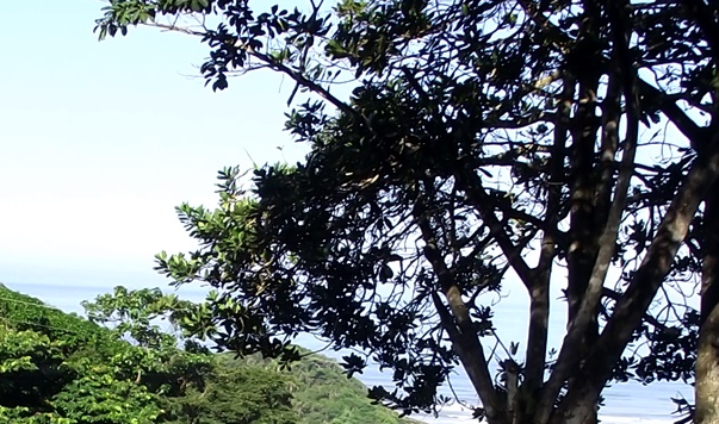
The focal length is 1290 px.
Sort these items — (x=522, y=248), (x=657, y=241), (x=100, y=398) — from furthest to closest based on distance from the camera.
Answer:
(x=100, y=398)
(x=522, y=248)
(x=657, y=241)

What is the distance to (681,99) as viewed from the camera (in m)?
10.1

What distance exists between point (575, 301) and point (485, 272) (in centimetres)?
126

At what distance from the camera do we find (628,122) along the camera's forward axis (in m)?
9.23

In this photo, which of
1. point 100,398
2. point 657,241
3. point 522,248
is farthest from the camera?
point 100,398

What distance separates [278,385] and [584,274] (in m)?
30.7

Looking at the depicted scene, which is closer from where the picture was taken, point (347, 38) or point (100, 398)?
point (347, 38)

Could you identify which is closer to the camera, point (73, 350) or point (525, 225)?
point (525, 225)

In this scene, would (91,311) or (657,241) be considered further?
(91,311)

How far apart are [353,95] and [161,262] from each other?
3118 millimetres

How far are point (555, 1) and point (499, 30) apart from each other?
0.54 metres

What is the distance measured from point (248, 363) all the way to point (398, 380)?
3140cm

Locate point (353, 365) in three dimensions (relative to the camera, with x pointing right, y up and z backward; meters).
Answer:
(-0.05, -1.30, -10.94)

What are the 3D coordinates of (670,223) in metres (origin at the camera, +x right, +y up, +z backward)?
(2.09, -0.08, -8.77)

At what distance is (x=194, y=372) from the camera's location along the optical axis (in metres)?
40.9

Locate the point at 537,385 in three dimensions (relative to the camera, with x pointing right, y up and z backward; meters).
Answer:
(1.29, -1.26, -9.45)

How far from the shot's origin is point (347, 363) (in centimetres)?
1091

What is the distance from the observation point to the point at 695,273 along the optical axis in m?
11.3

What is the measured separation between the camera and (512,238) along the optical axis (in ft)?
34.3

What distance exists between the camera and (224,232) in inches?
443

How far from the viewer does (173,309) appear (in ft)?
43.1

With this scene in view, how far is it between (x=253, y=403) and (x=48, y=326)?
6.67 metres

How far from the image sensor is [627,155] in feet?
30.1
